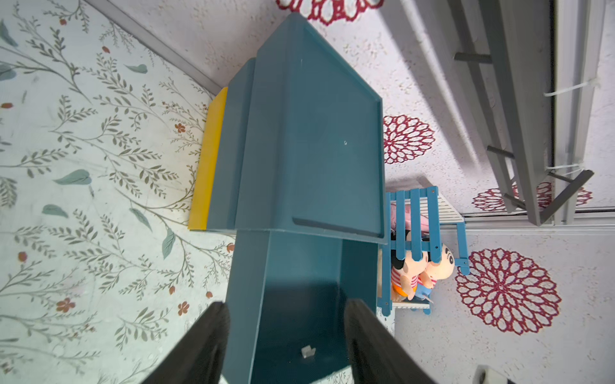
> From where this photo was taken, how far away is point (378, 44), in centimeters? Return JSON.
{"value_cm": 31.1}
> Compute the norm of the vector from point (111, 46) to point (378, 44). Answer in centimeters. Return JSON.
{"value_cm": 37.2}
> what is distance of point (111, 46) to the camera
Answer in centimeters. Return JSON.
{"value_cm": 29.2}
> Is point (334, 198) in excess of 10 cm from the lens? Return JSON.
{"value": true}
